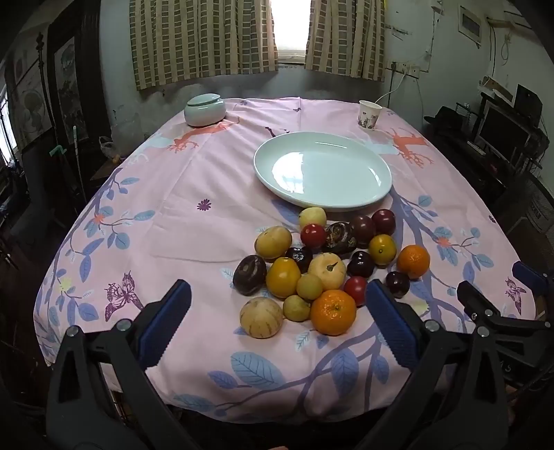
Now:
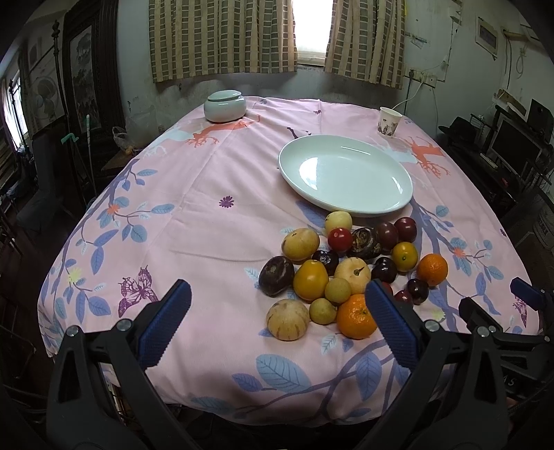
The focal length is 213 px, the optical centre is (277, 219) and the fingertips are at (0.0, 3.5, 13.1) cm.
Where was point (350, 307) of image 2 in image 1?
[322, 303]
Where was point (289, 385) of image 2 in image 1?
[263, 382]
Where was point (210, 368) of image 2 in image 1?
[188, 367]
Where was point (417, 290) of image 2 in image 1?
[397, 283]
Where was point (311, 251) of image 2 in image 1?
[283, 248]
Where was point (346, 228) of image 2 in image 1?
[319, 224]
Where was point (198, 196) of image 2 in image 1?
[178, 201]
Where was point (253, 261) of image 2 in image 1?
[228, 262]
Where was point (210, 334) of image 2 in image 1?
[189, 334]
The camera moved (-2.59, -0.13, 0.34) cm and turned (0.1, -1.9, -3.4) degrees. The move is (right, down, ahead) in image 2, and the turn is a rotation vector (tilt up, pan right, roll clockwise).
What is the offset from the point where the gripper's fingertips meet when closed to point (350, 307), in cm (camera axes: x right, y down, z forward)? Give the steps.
Match in image 1: (322, 303)
Lens distortion: too large to triangulate
Estimated depth ≈ 18.1 cm
Right of the camera ≈ 7.0 cm
Down from the camera ≈ 8.3 cm
From the fingertips = (right, down, depth) - fingertips = (7.0, 8.3, 18.1) - (0.0, 3.5, 13.1) = (7.0, 4.8, 5.0) cm
If I closed now, would that point be between the fingertips? no
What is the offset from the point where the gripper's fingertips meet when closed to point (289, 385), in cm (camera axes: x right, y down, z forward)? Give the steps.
Match in image 1: (263, 382)
Lens distortion: too large to triangulate
Estimated depth ≈ 14.3 cm
Right of the camera ≈ 1.1 cm
Down from the camera ≈ 14.4 cm
From the fingertips = (right, down, depth) - fingertips = (1.1, 14.4, 14.3) - (0.0, 3.5, 13.1) = (1.1, 10.9, 1.2) cm
If I closed now, would that point be between the fingertips? no
